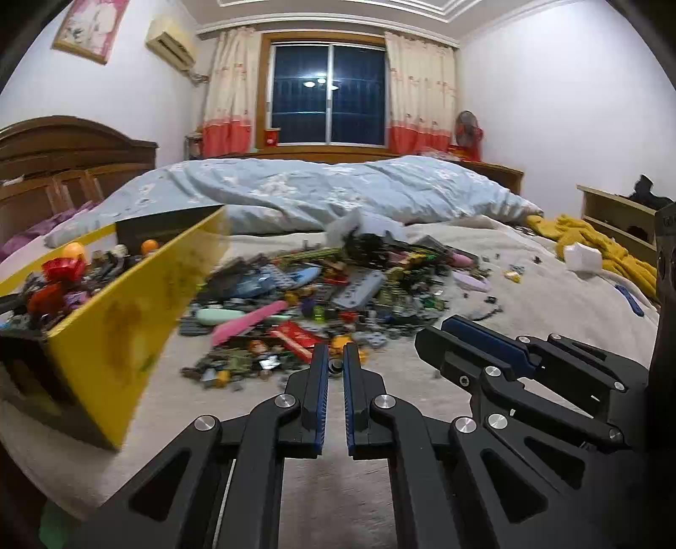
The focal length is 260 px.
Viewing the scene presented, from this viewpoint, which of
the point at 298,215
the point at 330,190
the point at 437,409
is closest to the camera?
the point at 437,409

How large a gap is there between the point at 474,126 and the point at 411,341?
2766mm

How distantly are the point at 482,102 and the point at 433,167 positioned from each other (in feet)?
7.05

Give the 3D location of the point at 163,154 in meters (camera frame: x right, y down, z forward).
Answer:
(-1.550, -1.150, 1.715)

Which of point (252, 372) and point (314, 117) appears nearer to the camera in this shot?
point (252, 372)

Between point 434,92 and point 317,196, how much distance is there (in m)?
2.84

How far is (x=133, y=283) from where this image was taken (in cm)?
15.2

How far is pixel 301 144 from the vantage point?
8.463 feet

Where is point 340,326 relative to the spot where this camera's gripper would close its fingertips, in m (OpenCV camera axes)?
(0.003, 0.005, 0.112)

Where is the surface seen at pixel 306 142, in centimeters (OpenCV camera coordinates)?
(-35.0, -159.0, 260.2)

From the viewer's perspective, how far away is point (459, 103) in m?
2.33

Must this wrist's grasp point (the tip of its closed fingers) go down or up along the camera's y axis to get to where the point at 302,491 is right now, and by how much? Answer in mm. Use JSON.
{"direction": "down", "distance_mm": 80}

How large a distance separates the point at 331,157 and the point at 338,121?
57.7cm

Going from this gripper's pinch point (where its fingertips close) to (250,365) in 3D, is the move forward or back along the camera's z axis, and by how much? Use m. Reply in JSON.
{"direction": "forward", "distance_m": 0.059}

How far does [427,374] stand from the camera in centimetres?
19.3

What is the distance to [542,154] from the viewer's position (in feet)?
4.60

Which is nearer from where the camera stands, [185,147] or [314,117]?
[185,147]

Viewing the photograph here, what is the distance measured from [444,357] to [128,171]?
189.7 cm

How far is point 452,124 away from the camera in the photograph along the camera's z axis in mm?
2466

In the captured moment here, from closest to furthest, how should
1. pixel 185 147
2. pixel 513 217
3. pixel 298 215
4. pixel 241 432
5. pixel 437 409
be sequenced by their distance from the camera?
pixel 241 432, pixel 437 409, pixel 298 215, pixel 513 217, pixel 185 147

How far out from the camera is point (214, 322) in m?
0.24

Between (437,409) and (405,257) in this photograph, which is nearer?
(437,409)

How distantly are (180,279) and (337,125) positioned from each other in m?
2.94

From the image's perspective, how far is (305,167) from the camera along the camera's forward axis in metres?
0.81

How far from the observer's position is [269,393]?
0.17 metres

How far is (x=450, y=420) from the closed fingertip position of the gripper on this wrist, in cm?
10.1

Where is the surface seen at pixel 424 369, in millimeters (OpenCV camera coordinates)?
(71, 71, 198)
